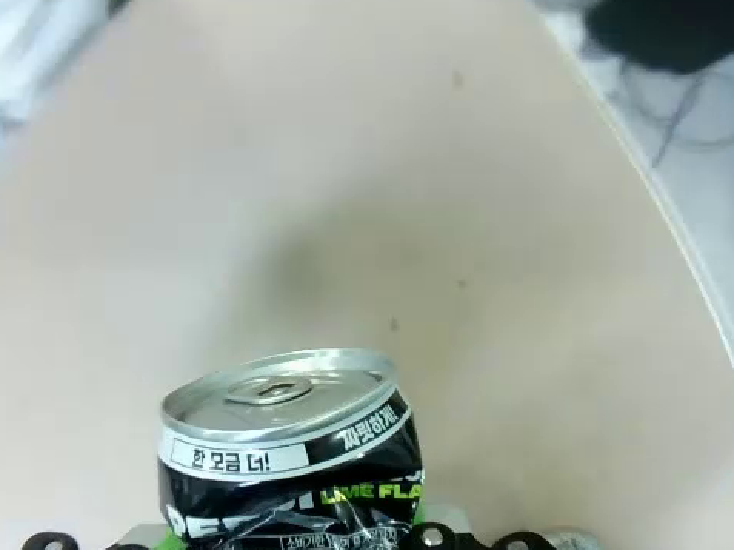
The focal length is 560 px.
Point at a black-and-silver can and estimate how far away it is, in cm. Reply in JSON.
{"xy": [290, 456], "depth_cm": 10.8}
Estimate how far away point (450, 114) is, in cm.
21.1
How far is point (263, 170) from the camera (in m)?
0.227
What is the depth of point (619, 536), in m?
0.253
